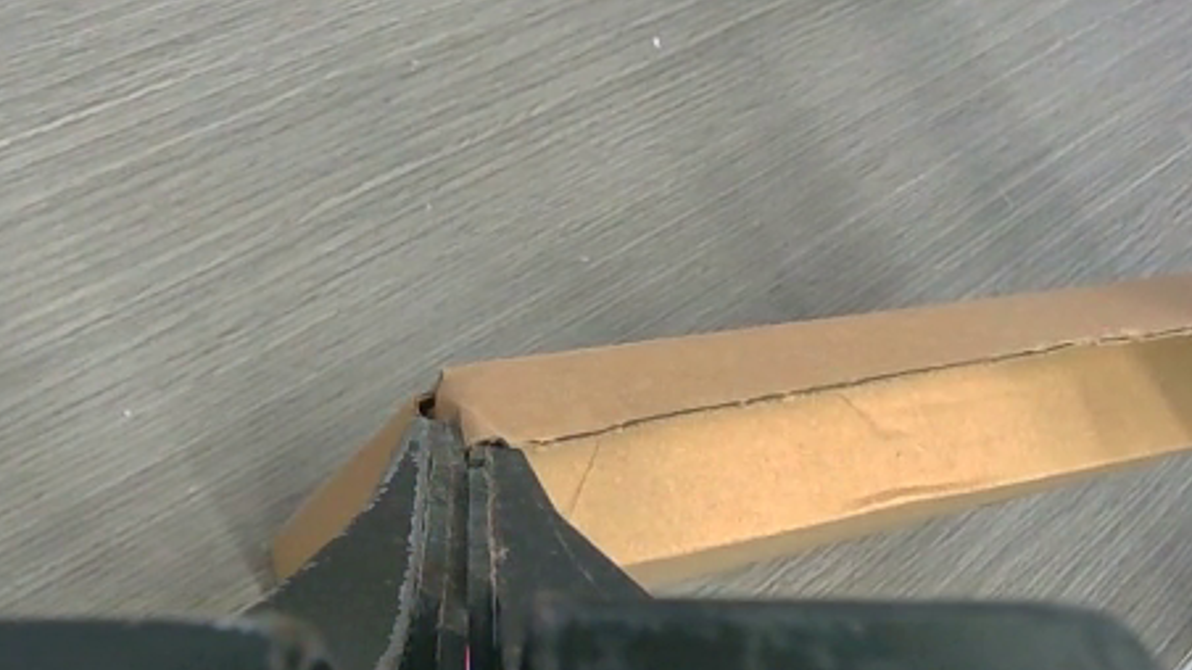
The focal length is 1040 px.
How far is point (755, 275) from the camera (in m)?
0.352
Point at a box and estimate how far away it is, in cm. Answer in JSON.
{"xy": [723, 449], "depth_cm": 16.8}
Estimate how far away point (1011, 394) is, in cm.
19.4
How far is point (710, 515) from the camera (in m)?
0.164
